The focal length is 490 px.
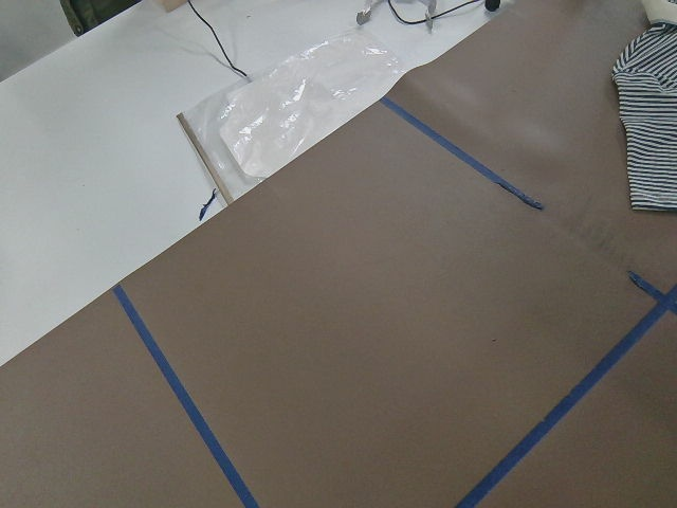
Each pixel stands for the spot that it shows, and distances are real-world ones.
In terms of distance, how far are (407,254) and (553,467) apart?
23.5 centimetres

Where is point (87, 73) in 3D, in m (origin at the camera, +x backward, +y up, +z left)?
(-0.932, 0.348, 0.478)

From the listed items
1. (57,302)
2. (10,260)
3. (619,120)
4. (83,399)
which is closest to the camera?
(83,399)

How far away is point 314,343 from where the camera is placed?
0.486 metres

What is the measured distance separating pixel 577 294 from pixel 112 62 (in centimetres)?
90.5

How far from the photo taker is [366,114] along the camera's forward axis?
0.631m

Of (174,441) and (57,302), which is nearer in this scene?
(174,441)

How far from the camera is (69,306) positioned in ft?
2.224

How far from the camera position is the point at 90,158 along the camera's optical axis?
815 mm

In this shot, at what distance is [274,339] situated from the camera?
1.623 feet

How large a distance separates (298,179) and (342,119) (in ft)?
0.749

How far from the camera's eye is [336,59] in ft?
2.797

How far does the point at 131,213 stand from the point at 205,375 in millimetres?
364

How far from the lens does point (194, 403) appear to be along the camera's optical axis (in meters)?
0.473

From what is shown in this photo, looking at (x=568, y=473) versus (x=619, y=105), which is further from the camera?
(x=619, y=105)

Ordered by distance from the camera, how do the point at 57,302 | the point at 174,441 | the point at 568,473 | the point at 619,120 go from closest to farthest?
the point at 568,473
the point at 174,441
the point at 619,120
the point at 57,302

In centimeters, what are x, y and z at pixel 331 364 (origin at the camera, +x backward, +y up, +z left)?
(-47.3, -10.3, 0.7)

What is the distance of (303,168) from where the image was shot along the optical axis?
601mm

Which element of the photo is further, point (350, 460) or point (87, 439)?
point (87, 439)

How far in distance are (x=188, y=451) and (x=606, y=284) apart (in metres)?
0.424

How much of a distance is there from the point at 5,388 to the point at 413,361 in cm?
42.0

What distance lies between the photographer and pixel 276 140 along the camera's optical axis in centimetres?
77.2

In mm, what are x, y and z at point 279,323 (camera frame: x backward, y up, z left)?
(-502, -68, 60)
